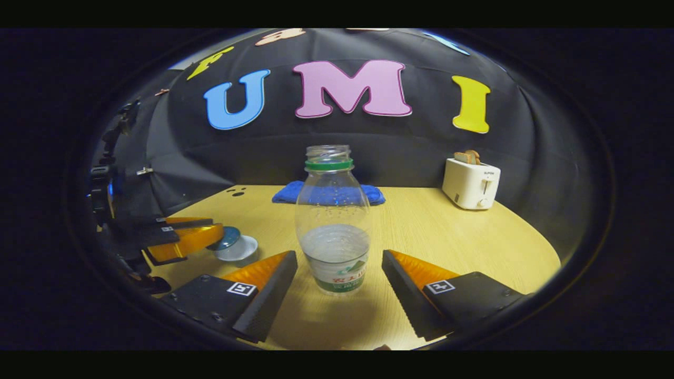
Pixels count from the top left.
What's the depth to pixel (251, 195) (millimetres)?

about 578 millimetres

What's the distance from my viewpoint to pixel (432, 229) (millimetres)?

about 344 millimetres

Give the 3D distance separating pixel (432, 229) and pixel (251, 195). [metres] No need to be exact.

about 0.58 metres

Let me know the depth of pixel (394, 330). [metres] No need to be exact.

about 0.14 metres

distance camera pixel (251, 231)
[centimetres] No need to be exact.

about 36 centimetres

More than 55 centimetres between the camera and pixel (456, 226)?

no

